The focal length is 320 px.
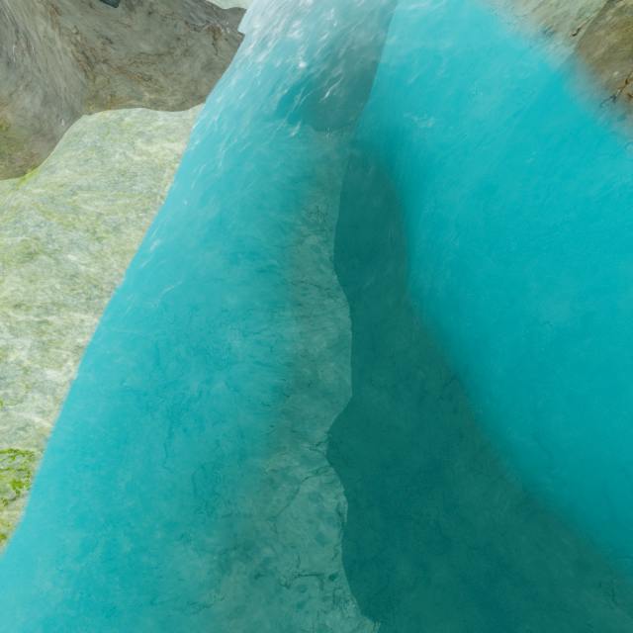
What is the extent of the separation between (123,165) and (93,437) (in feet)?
41.6

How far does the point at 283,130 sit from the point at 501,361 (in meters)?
17.5

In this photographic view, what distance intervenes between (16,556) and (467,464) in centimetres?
1375

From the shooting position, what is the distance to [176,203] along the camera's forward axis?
14852 millimetres

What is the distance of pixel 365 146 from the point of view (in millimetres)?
15422

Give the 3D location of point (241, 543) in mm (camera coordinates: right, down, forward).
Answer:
(-2455, 7463, 10406)

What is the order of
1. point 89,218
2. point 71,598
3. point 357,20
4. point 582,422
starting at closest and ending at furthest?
point 582,422 < point 71,598 < point 89,218 < point 357,20

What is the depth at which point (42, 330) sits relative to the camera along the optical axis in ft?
39.7

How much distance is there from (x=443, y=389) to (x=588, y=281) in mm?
5276

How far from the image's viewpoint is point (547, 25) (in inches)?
274

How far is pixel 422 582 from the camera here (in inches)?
417

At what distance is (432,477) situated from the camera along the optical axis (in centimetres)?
1152

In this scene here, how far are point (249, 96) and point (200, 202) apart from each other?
29.3ft

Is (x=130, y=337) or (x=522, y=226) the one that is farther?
(x=130, y=337)

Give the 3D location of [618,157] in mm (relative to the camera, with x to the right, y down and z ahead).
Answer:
(5072, -2665, 5312)

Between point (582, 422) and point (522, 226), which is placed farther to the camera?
point (522, 226)

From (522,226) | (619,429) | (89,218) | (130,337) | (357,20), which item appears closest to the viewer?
(619,429)

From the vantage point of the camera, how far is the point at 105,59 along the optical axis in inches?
722

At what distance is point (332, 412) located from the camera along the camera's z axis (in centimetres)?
1256

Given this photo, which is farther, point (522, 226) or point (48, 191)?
point (48, 191)

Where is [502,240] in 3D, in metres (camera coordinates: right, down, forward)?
(4.11, -1.67, 6.97)

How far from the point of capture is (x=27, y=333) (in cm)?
1190

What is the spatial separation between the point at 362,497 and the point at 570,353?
929 cm
